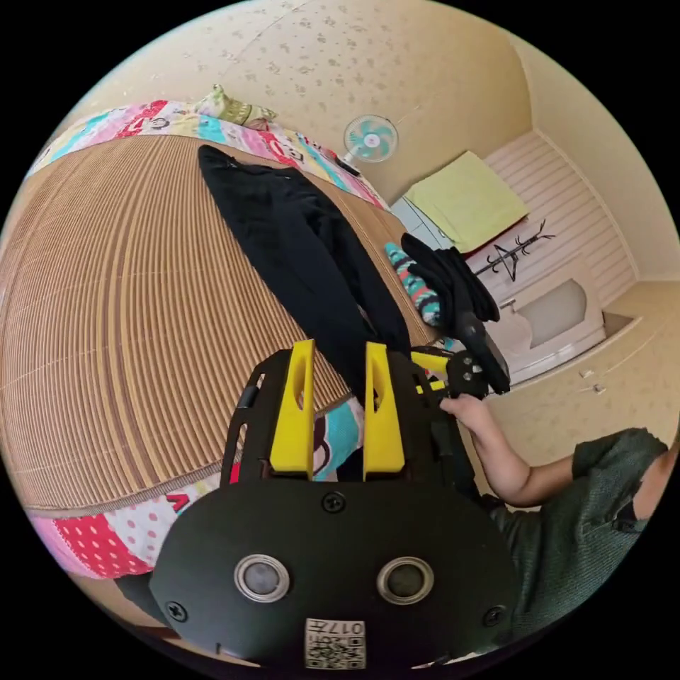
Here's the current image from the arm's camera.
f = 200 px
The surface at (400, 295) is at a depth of 24 inches.
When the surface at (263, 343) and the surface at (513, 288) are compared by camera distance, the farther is the surface at (513, 288).
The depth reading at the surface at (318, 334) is 12 inches.
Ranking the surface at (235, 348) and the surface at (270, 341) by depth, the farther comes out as the surface at (270, 341).
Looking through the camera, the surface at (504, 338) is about 76 inches away.
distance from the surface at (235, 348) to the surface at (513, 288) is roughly 106 inches
